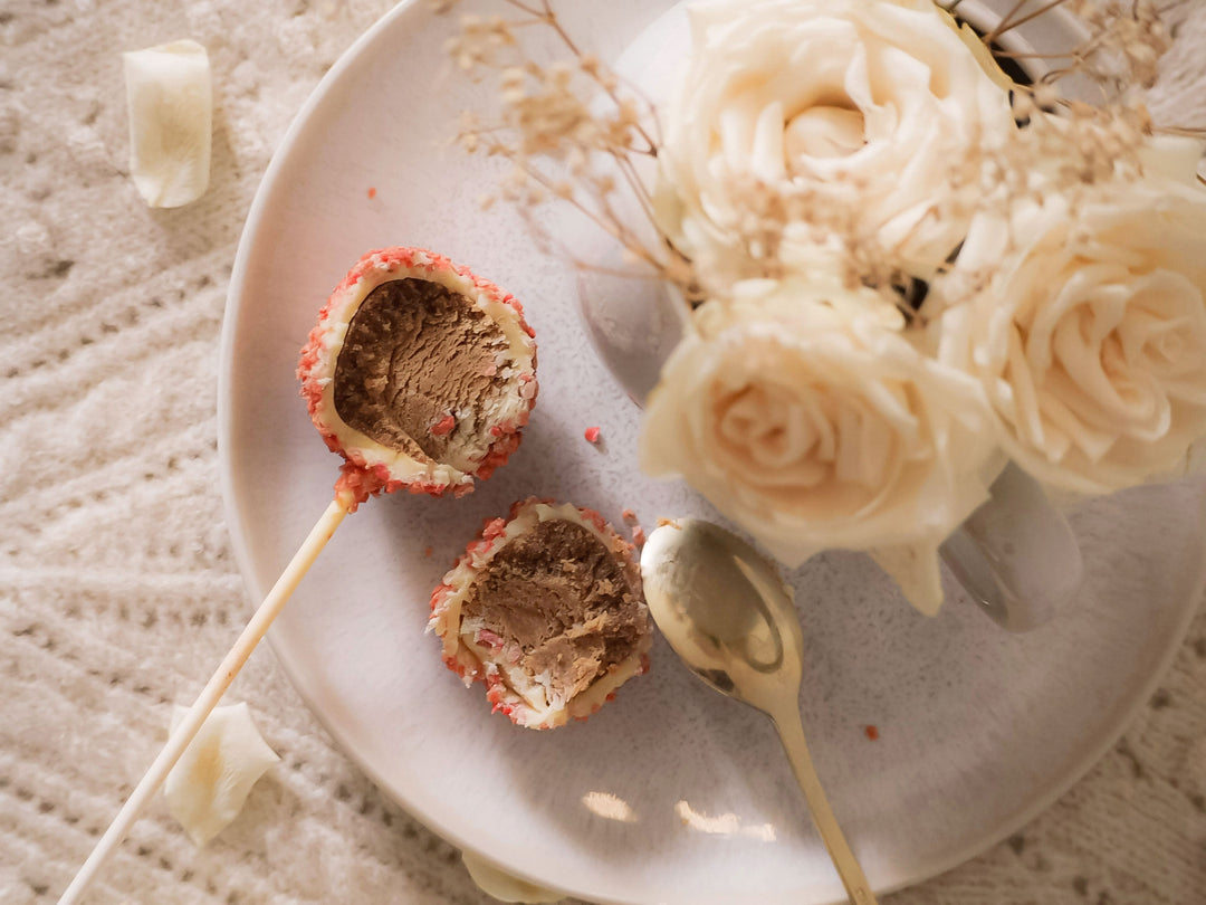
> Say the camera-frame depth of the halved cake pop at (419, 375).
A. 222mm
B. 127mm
A
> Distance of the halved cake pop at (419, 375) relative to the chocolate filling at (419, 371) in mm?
1mm
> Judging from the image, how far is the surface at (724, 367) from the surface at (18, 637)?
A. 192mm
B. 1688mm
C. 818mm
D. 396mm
A
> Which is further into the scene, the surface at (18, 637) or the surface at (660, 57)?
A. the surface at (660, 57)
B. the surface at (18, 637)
B
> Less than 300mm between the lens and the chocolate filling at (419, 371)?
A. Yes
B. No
A
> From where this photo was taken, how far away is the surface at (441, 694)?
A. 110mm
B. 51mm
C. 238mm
C
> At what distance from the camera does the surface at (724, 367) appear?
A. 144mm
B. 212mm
A
